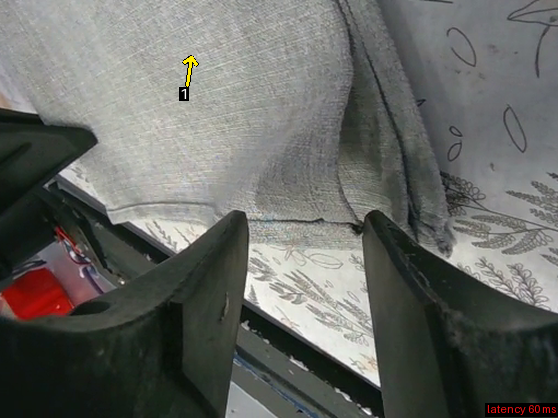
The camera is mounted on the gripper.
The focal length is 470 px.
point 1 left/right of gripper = left
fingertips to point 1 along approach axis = 0.07 metres
